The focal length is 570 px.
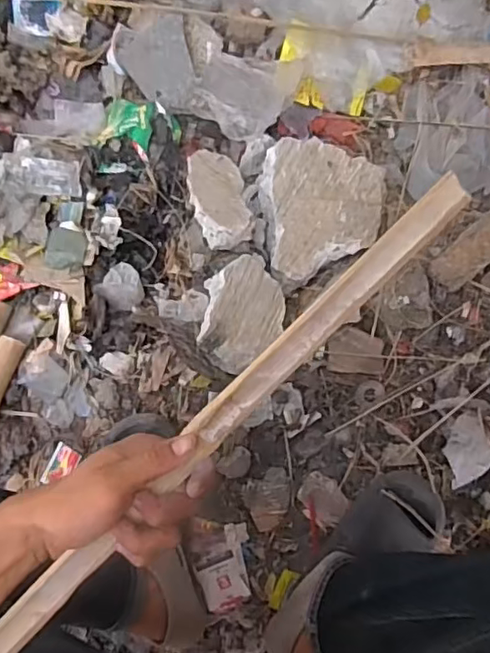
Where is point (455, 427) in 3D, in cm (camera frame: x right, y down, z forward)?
(29.6, 14.3, 78.7)

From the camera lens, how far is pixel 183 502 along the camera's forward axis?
1.247 feet

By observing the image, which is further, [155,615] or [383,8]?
[383,8]

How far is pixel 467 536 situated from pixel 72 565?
23.86 inches

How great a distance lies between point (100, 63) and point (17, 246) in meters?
0.336

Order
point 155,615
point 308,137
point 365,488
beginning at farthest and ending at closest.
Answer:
point 308,137 → point 365,488 → point 155,615

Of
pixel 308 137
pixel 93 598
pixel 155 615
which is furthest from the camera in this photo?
pixel 308 137

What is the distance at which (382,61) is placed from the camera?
0.938 m

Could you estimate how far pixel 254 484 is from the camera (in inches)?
30.61

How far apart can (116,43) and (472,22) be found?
1.857ft

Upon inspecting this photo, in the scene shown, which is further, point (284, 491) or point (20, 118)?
point (20, 118)

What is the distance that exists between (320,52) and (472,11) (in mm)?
251

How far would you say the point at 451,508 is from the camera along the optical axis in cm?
77.9

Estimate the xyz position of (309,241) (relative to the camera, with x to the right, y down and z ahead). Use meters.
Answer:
(0.095, -0.123, 0.851)

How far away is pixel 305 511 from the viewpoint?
2.551 feet

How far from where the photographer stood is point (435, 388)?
816mm

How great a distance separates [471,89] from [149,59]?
0.516 meters

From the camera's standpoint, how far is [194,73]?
0.941 m

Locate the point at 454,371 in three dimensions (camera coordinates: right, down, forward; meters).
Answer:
(0.300, 0.065, 0.809)

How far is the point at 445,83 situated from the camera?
0.947 metres

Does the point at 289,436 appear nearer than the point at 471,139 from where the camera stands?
Yes

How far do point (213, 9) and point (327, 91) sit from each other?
0.239m

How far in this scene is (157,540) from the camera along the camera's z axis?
379 mm
